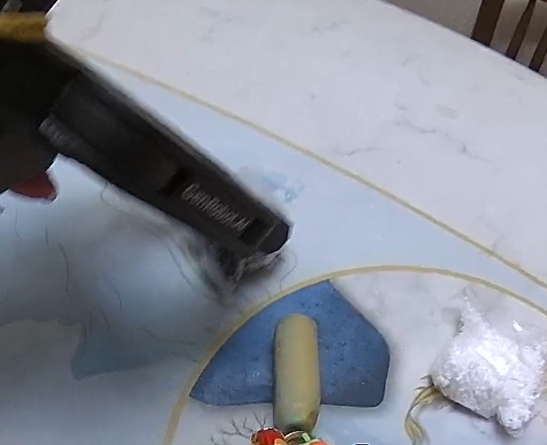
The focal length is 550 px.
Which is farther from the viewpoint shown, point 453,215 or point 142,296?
point 453,215

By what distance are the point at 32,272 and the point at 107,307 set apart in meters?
0.047

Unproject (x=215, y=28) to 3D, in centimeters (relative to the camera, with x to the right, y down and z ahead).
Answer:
(-5.3, -17.7, 48.0)

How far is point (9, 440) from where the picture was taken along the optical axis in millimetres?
194

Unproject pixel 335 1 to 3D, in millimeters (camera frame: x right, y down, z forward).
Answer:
(62, -243, 566)

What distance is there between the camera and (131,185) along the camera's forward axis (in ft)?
0.461

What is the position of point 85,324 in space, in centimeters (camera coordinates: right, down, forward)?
(-8.7, 4.4, 24.0)

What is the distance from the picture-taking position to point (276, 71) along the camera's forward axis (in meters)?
0.428

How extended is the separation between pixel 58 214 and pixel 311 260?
14.0cm

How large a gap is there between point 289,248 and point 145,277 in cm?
7.6

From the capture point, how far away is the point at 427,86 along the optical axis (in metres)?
0.447

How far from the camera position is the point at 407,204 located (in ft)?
1.076

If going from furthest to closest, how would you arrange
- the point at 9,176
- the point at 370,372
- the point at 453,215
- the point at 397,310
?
the point at 453,215, the point at 397,310, the point at 370,372, the point at 9,176

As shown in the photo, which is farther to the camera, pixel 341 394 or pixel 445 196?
pixel 445 196

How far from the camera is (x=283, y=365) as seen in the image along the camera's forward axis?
21.5 cm

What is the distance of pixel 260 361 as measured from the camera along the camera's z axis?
0.237m

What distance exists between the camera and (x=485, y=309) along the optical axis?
0.904 ft

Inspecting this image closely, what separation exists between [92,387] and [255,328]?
3.08 inches

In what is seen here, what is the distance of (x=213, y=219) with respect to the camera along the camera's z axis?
16.2cm

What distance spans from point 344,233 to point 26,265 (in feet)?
0.558

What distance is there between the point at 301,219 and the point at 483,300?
0.356ft

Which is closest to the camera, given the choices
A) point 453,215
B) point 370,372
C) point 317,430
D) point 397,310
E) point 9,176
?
point 9,176

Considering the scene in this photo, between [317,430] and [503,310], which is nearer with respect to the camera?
[317,430]
